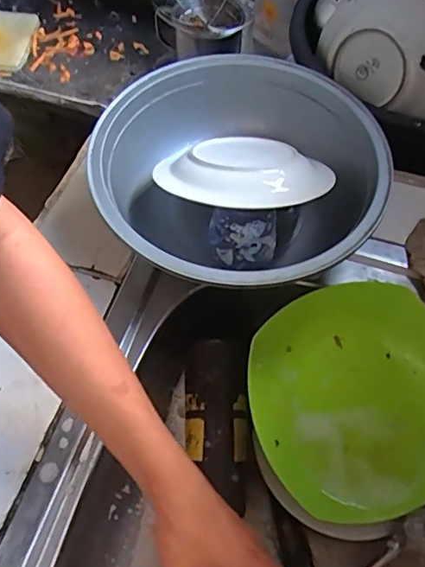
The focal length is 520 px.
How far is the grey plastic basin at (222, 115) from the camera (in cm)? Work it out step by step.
Opposite edges: (86, 171), (393, 171)
Real size: about 33.7 cm
Size in the image = 393 - 86 = 307 px
Depth = focal length * real size / size in the image = 520 * 33.7 / 307 = 57.1 cm
